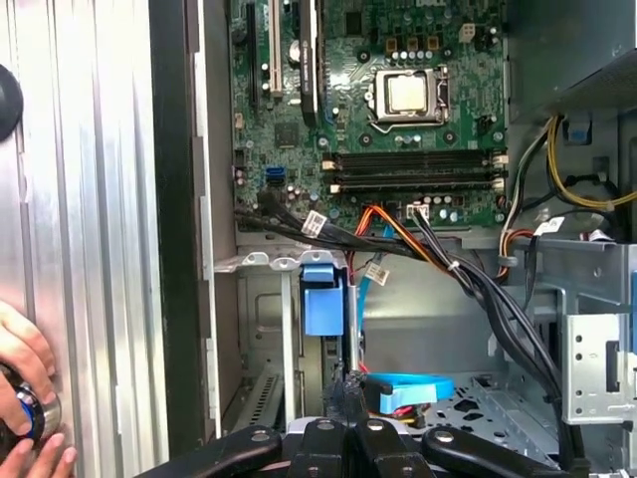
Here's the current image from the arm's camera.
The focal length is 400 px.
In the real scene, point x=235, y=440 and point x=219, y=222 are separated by 217mm, point to point.
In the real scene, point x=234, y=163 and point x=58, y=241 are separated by 196mm, point to point.
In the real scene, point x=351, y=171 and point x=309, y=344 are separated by 174mm, point to point.
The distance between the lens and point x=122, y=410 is 387mm.
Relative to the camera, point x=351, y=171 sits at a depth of 346mm.
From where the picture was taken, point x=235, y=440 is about 103mm away.
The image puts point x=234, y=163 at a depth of 352mm.
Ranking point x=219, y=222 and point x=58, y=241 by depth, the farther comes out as point x=58, y=241.
